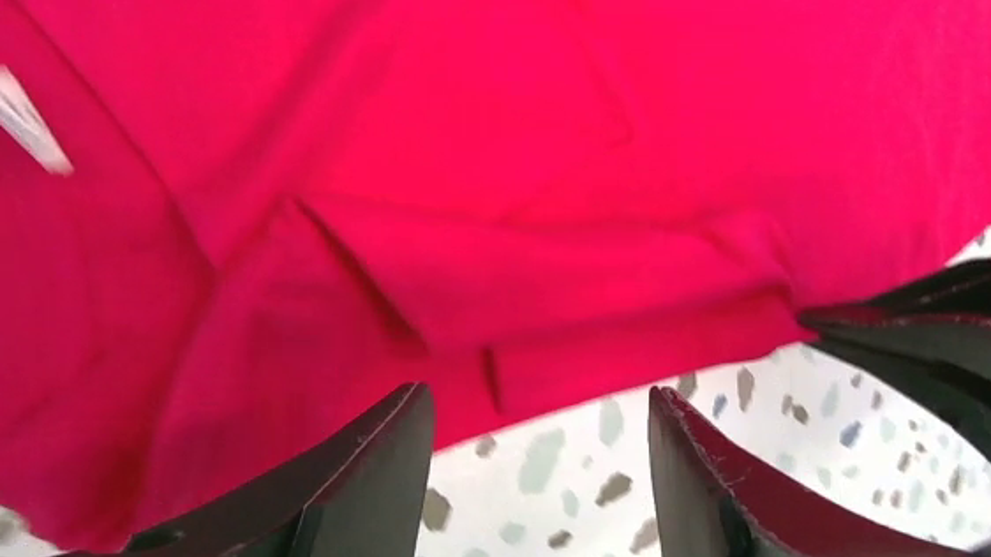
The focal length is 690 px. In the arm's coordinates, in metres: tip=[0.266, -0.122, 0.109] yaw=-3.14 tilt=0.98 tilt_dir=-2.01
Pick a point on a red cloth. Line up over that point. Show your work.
Red cloth: at (522, 133)
Going straight down, the gripper lands at: (393, 358)
Offset right in the image ~ 0.048 m
Offset up in the image ~ 0.080 m
Image right, in the arm's axes = (cos(yaw), sin(yaw)) = (cos(-3.14), sin(-3.14)) = (-1.000, -0.002)
Image up, in the arm's axes = (-sin(yaw), cos(yaw)) = (0.002, -1.000)
Move = offset right * image right + offset up * image up = 0.048 * (-1.000, -0.002) + 0.080 * (0.002, -1.000) = (-0.048, -0.080) m
New position = tip + move = (0.266, -0.122) + (-0.048, -0.080) = (0.218, -0.202) m
Length of the move = sqrt((-0.048)**2 + (-0.080)**2) = 0.093 m
Lined up before moving (within 0.02 m)? 0.093 >= 0.02, so no
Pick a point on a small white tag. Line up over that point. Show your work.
Small white tag: at (22, 120)
Going straight down, the gripper lands at: (393, 358)
Offset right in the image ~ -0.097 m
Offset up in the image ~ 0.063 m
Image right, in the arm's axes = (cos(yaw), sin(yaw)) = (cos(-3.14), sin(-3.14)) = (-1.000, -0.002)
Image up, in the arm's axes = (-sin(yaw), cos(yaw)) = (0.002, -1.000)
Move = offset right * image right + offset up * image up = -0.097 * (-1.000, -0.002) + 0.063 * (0.002, -1.000) = (0.097, -0.063) m
New position = tip + move = (0.266, -0.122) + (0.097, -0.063) = (0.363, -0.185) m
Length of the move = sqrt(0.097**2 + (-0.063)**2) = 0.116 m
Lined up before moving (within 0.02 m)? 0.116 >= 0.02, so no
